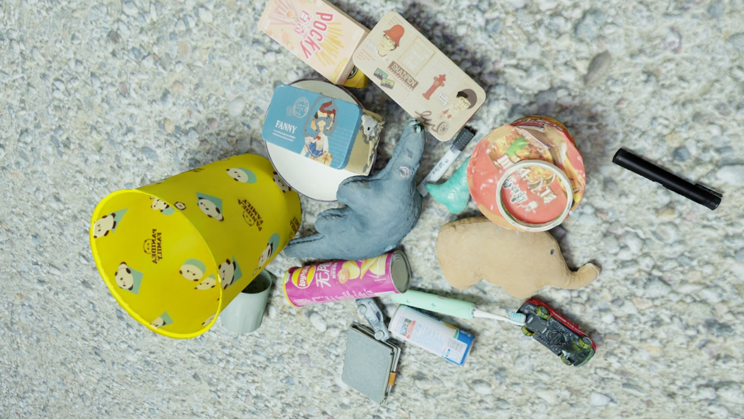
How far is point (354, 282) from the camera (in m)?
0.850
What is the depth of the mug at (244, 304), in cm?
100.0
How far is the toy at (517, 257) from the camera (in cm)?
74.9
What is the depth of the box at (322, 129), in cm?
72.0
